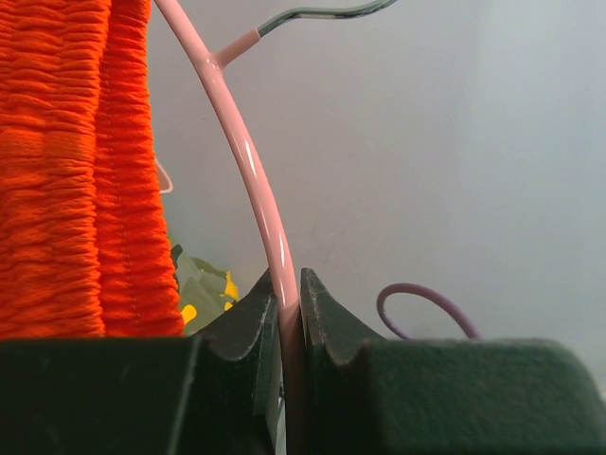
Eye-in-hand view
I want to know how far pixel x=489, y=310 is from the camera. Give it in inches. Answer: It's about 23.3 inches away.
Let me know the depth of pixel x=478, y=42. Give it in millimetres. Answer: Pixel x=478, y=42 sits about 512 millimetres away.
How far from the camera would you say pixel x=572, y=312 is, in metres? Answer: 0.573 metres or so.
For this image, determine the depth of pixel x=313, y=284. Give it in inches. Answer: Maybe 4.8 inches.
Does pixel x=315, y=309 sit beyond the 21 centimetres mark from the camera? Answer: no
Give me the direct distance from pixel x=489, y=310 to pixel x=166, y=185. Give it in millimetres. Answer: 532 millimetres or so.
